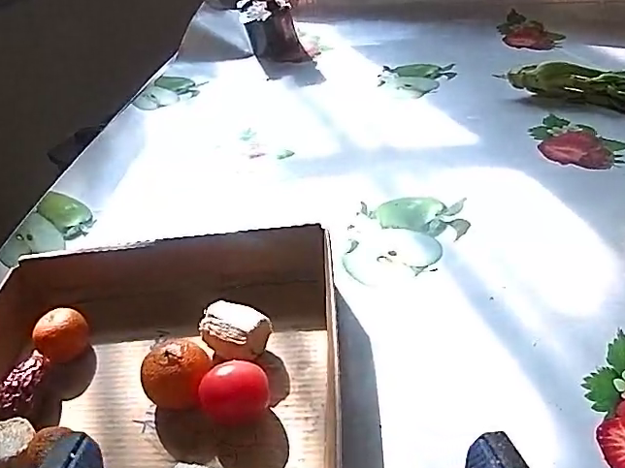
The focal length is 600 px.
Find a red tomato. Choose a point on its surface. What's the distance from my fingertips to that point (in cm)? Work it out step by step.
Where the fingertips would meet: pixel (284, 435), depth: about 13.1 cm
Red tomato: pixel (235, 391), depth: about 26.3 cm
Forward = object depth - fingertip depth = 26.3 - 13.1 = 13.2 cm
Right of the fingertips: about -2.2 cm
Down from the fingertips: about 1.5 cm
Total distance = sqrt(forward^2 + right^2 + down^2) = sqrt(13.2^2 + (-2.2)^2 + 1.5^2) = 13.5 cm
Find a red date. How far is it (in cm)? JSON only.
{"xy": [21, 383], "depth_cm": 28.6}
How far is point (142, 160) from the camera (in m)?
0.516
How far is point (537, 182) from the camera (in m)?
0.381
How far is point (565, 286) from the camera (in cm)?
30.4
